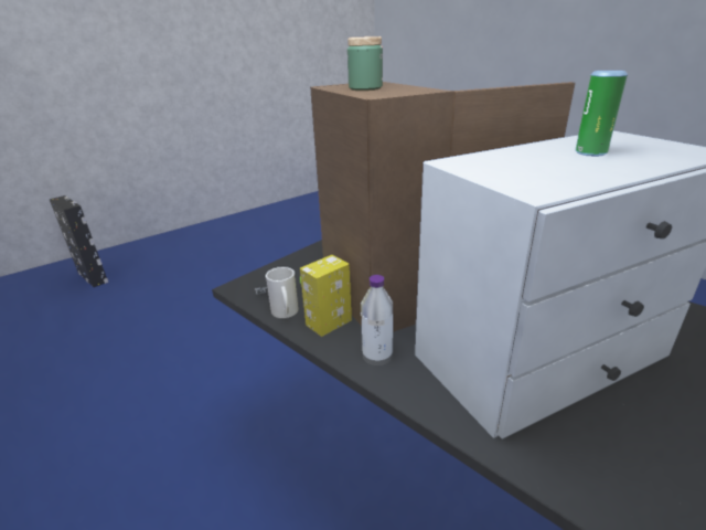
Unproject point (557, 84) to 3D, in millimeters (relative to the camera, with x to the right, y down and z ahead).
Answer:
(422, -372, 871)

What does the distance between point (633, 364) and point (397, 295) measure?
49.7 cm

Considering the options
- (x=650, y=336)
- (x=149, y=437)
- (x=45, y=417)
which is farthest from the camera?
(x=45, y=417)

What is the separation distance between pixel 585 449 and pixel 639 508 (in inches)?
4.20

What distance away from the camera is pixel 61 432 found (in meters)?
1.949

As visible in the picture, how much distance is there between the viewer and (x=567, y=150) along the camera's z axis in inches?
30.76

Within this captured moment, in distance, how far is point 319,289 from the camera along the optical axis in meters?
0.958

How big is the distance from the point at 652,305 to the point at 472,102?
508mm

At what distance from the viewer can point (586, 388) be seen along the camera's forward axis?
800mm

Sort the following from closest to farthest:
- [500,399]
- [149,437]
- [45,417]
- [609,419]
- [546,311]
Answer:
[546,311] < [500,399] < [609,419] < [149,437] < [45,417]

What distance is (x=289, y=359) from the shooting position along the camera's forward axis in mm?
2336

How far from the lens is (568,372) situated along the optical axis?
743mm

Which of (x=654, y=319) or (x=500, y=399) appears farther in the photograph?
(x=654, y=319)

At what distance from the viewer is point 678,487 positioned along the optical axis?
2.154ft

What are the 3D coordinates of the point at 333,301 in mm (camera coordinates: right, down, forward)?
(-46, 88, 1003)

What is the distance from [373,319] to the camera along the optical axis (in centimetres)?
86.5

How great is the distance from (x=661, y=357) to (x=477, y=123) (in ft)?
2.064

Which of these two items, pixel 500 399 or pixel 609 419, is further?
pixel 609 419

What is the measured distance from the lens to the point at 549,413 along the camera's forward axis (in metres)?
0.778

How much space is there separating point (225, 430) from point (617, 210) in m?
1.833

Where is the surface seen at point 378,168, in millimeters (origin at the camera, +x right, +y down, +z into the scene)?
(50, -187, 817)

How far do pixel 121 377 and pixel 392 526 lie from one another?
5.242ft

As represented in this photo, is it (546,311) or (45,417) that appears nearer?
(546,311)
